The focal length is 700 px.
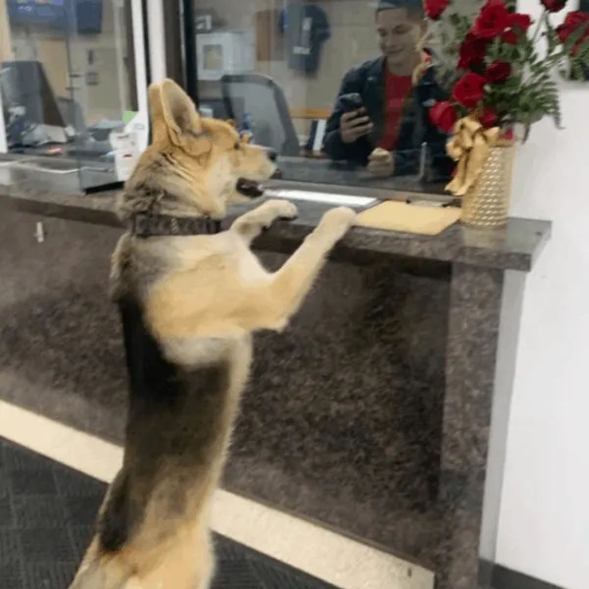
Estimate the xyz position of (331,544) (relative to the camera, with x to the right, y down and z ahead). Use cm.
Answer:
(11, 75, 209)

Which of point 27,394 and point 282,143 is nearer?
point 282,143

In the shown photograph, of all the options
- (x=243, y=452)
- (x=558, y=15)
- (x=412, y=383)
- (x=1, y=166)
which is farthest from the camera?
(x=1, y=166)

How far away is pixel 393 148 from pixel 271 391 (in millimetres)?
805

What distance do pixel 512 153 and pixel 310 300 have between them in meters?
0.70

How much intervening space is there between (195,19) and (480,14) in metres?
1.21

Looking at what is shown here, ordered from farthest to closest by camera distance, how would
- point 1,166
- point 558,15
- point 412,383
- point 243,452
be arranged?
point 1,166
point 243,452
point 412,383
point 558,15

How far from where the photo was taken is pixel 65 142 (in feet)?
8.89

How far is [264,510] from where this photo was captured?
2232 mm

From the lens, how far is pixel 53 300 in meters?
2.61

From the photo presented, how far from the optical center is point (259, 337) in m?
2.09

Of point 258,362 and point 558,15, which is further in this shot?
point 258,362

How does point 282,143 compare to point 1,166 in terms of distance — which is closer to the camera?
point 282,143

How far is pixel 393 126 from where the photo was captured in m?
2.01

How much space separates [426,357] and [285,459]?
60 cm

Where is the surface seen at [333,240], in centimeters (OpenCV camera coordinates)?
(9, -12, 158)

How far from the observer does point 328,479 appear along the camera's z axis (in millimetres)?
2092

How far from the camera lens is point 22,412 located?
2.84 meters

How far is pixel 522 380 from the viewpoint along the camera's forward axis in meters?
1.78

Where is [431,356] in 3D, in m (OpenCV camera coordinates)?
(0.36, 0.16, 1.82)

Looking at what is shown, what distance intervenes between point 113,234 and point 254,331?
0.75 metres

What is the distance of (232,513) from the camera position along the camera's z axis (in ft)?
7.41

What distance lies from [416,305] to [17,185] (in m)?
1.34
